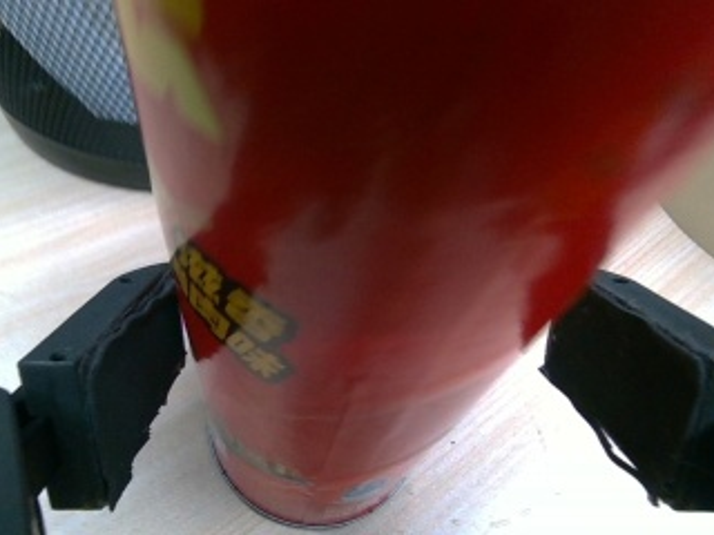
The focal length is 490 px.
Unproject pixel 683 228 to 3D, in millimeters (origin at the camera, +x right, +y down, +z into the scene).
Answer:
(158, -19, 244)

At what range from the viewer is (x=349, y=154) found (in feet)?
0.151

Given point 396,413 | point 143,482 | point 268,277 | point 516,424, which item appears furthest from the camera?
point 516,424

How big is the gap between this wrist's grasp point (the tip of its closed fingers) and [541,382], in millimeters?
102

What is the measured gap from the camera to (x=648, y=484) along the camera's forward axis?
0.248ft

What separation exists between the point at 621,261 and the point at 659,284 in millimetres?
18

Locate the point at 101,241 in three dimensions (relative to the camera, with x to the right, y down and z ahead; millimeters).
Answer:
(-106, -11, 193)

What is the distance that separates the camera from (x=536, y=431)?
17.1 centimetres

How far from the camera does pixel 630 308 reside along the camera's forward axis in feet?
0.262

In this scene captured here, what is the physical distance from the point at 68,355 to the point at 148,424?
0.072 ft

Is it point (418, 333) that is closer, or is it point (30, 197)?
point (418, 333)

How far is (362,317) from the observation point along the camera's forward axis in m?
0.055

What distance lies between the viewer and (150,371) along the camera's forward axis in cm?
7.9

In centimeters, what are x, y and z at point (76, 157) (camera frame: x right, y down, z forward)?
(-12.2, -4.8, 20.3)

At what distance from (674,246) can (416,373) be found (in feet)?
0.717

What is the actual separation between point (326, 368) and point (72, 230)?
0.584 feet

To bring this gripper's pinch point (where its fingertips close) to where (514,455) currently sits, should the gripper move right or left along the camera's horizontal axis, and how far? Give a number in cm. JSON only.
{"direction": "right", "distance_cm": 5.0}

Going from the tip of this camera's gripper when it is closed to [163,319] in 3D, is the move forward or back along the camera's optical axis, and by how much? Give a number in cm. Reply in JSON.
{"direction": "back", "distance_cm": 3.1}

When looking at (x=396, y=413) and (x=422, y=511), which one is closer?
(x=396, y=413)

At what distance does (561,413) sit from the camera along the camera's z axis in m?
0.177

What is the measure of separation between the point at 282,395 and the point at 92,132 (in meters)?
0.187

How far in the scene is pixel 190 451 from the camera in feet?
0.496

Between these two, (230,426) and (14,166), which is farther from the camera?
(14,166)

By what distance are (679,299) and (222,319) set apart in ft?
0.727

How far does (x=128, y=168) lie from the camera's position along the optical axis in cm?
20.3

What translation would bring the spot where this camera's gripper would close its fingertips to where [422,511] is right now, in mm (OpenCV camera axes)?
(18, 68, 37)

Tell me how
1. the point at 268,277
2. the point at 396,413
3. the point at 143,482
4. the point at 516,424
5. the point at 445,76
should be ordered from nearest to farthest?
1. the point at 445,76
2. the point at 268,277
3. the point at 396,413
4. the point at 143,482
5. the point at 516,424
